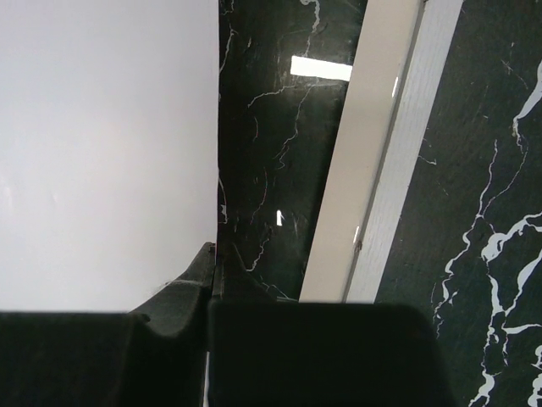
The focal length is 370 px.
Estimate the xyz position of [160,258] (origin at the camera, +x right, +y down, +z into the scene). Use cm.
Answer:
(-8.2, 4.0, 26.5)

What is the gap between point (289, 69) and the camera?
231 millimetres

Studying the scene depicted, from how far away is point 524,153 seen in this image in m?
0.237

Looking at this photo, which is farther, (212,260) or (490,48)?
(490,48)

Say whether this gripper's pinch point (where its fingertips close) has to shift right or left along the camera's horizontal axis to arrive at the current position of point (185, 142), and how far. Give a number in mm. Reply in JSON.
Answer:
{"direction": "left", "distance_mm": 36}

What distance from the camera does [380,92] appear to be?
224mm

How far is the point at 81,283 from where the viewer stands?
27.1 centimetres

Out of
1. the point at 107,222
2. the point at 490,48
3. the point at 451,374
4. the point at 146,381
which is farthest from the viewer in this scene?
the point at 451,374

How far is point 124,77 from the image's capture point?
0.230 meters

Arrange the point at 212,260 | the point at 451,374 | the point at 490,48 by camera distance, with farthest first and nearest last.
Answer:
1. the point at 451,374
2. the point at 490,48
3. the point at 212,260

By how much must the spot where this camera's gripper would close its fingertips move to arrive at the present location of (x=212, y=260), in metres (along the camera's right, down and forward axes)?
(0.002, 0.000, -0.028)

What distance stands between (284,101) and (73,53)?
140 millimetres

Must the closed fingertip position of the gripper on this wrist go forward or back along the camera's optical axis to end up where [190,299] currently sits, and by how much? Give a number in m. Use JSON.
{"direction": "back", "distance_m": 0.064}

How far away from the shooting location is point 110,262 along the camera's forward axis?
26.6cm

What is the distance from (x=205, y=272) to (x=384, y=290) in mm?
194

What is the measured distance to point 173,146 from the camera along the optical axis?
242 mm

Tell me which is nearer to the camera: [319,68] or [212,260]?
[212,260]

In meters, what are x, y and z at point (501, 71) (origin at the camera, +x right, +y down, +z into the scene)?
(0.133, -0.076, 0.225)

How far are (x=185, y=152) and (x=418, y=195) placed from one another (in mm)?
156

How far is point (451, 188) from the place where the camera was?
0.804 feet

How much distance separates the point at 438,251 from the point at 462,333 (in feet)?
0.218

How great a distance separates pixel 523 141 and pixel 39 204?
323mm

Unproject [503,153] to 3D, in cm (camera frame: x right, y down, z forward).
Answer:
(14.1, -3.1, 23.7)

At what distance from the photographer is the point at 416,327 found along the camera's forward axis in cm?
3.4

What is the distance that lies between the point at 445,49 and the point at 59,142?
0.816ft

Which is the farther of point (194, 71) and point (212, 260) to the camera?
point (194, 71)

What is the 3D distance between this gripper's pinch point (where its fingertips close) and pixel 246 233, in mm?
113
